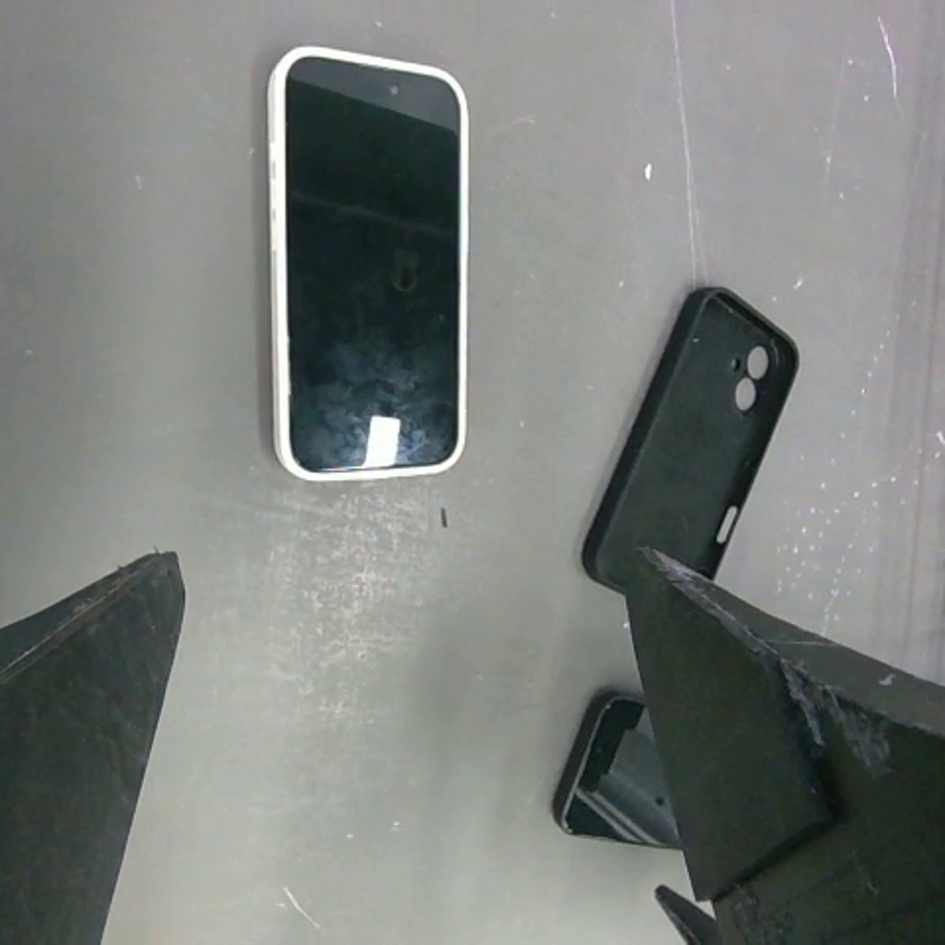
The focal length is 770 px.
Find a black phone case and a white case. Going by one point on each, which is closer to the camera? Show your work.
Black phone case: at (693, 451), depth ~ 37.3 cm
White case: at (304, 50), depth ~ 26.4 cm
Depths: 26.4 < 37.3
Closer to the camera: white case
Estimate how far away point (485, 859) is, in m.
0.35
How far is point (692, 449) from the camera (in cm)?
37.2
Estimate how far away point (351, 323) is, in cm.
28.1
